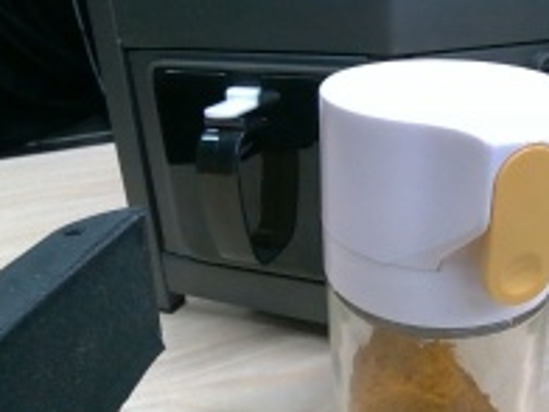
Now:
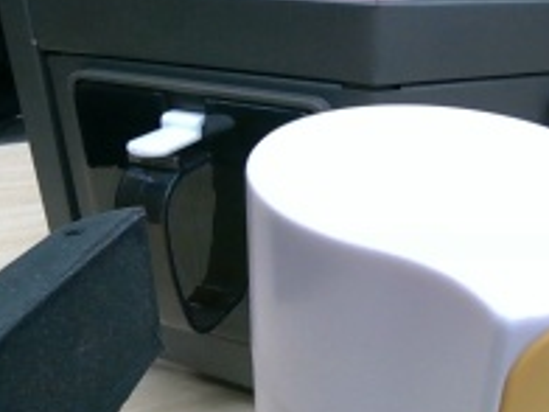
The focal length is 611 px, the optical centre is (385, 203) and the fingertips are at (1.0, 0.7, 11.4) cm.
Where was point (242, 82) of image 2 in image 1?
[288, 60]
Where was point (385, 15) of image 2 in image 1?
[398, 0]
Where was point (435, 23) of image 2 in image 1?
[438, 6]
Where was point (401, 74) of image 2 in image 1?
[413, 45]
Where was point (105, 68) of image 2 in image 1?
[177, 57]
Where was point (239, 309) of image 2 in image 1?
[289, 247]
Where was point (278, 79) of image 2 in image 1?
[317, 56]
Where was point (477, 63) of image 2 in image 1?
[472, 35]
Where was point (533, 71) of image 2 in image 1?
[517, 41]
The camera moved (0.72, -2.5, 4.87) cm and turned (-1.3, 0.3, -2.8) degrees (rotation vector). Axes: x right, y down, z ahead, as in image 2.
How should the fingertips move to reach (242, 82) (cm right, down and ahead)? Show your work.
In image 1: (288, 60)
Lens distortion: small
With the camera's turn undone = (288, 60) rotated by (1.3, -0.3, 2.8) degrees = (292, 40)
Disparity in x = 292 - 242 = 50 px
Pixels from centre = 292 - 385 = -93 px
Depth = (focal length * move right - pixels from centre * move ahead) / disparity = (611 * 0.72 - (-93) * 4.87) / 50 = (439.92 - (-452.91)) / 50 = 892.83 / 50 = 17.9 cm
Right of the camera = (x - centre x) * depth / focal length = (242 - 385) * 17.9 / 611 = -4.2 cm
Down from the camera = (y - centre y) * depth / focal length = (82 - 203) * 17.9 / 611 = -3.5 cm
From the fingertips = (right, down, depth) - fingertips = (-4.2, -3.5, 17.9) - (1.0, 0.7, 11.4) = (-5.2, -4.2, 6.5) cm
If I closed now, would that point be between the fingertips? no
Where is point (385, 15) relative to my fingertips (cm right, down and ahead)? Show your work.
In image 1: (398, 0)
Lens distortion: small
With the camera's turn undone = (398, 0) rotated by (1.3, -0.3, 2.8) degrees = (405, -15)
Disparity in y = -15 - 15 = -30 px
Pixels from centre = -15 - 203 = -218 px
Depth = (focal length * move down - pixels from centre * move ahead) / disparity = (611 * (-2.5) - (-218) * 4.87) / (-30) = (-1527.5 - (-1061.66)) / (-30) = -465.84 / (-30) = 15.5 cm
Right of the camera = (x - centre x) * depth / focal length = (385 - 385) * 15.5 / 611 = 0.0 cm
Down from the camera = (y - centre y) * depth / focal length = (15 - 203) * 15.5 / 611 = -4.8 cm
From the fingertips = (right, down, depth) - fingertips = (0.0, -4.8, 15.5) - (1.0, 0.7, 11.4) = (-1.0, -5.5, 4.1) cm
If I closed now, would that point be between the fingertips? no
